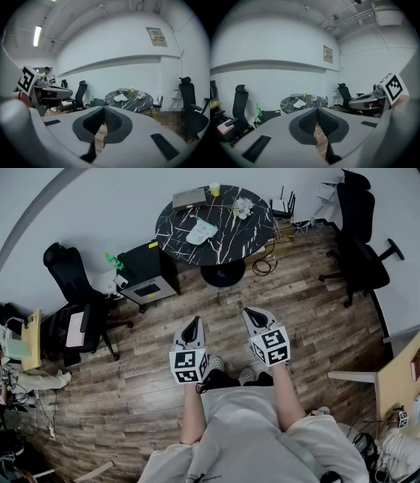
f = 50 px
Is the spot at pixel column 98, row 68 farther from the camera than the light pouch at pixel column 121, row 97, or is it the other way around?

the spot at pixel column 98, row 68

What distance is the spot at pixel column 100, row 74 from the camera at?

1.395 m

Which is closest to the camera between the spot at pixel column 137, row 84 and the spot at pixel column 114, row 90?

the spot at pixel column 137, row 84

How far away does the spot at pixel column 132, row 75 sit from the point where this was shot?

1.067 m

